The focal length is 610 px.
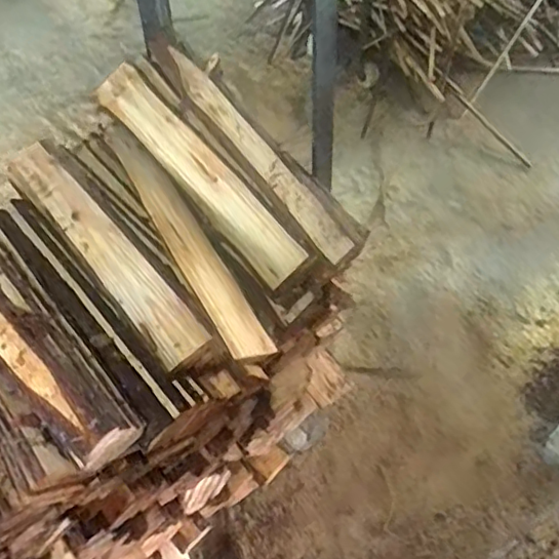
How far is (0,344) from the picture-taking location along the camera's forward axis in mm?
766

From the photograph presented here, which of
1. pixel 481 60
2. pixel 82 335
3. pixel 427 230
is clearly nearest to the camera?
pixel 82 335

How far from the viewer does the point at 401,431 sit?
1545 mm

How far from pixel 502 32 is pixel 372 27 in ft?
1.52

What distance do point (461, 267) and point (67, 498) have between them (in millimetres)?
1455

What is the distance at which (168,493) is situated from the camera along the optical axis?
40.73 inches

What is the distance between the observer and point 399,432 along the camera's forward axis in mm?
1543

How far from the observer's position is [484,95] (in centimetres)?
228.0

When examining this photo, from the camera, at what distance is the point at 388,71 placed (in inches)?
88.93

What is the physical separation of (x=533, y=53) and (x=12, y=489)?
7.806 ft

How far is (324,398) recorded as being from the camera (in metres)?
1.11

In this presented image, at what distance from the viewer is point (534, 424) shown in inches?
59.43

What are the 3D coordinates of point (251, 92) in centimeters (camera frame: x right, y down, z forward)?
(-10.8, -72.2, 238.6)

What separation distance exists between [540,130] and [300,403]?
1.57 m

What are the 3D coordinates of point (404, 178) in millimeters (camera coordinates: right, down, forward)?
(433, -347, 2137)

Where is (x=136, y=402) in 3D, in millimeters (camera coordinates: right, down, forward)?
(-176, 152, 747)

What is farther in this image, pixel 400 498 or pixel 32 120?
pixel 32 120

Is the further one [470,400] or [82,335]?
[470,400]

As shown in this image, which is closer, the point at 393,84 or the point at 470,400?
the point at 470,400

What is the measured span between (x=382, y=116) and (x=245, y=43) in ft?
2.76

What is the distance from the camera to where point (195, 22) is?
8.780 ft

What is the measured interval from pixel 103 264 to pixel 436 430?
1.02 metres

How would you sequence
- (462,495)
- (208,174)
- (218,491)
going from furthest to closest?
(462,495) → (218,491) → (208,174)
